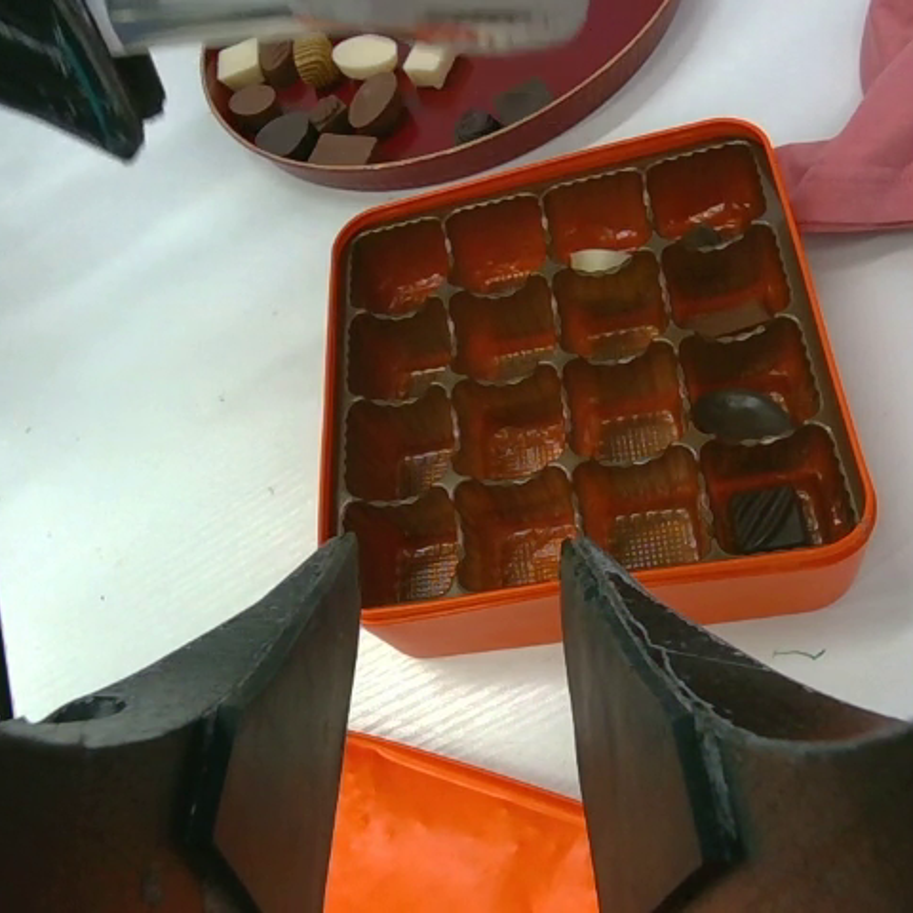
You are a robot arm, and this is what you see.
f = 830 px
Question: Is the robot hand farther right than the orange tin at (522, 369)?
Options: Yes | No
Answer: No

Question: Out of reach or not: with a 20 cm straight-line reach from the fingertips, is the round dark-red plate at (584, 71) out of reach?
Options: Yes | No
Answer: Yes

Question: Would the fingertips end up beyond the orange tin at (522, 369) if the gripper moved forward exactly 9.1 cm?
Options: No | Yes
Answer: No

